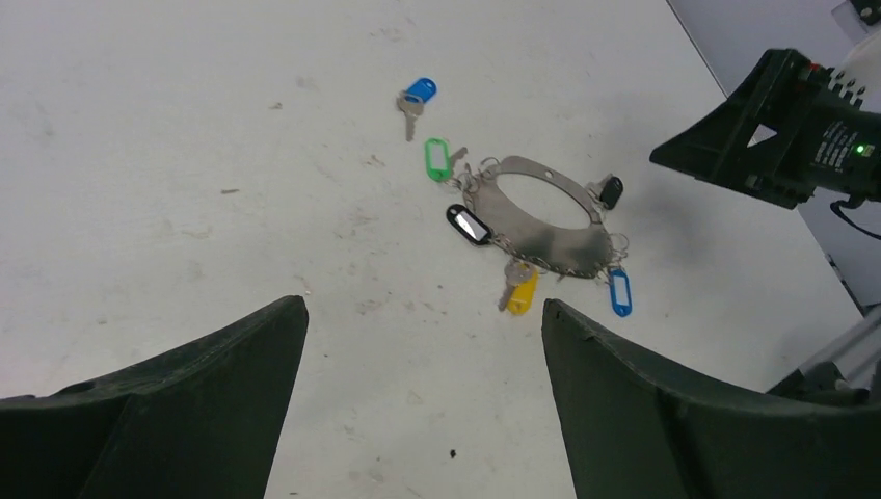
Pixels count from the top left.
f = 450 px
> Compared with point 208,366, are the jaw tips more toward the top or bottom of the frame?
top
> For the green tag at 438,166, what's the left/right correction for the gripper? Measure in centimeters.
0.3 cm right
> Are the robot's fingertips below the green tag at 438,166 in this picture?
yes
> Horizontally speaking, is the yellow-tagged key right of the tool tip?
yes
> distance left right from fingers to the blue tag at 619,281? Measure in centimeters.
18.8 cm right
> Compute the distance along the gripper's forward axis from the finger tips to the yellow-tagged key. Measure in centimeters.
14.4 cm
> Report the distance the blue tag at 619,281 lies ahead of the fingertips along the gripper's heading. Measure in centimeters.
19.0 cm
